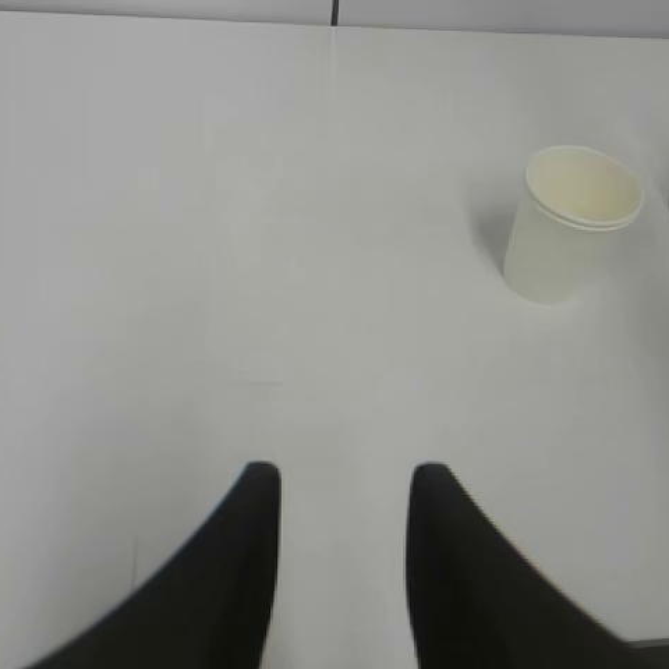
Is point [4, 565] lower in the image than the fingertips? yes
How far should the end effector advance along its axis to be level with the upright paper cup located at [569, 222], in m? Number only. 0.304
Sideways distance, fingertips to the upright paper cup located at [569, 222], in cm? right 13.4
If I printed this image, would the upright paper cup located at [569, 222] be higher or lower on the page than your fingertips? higher
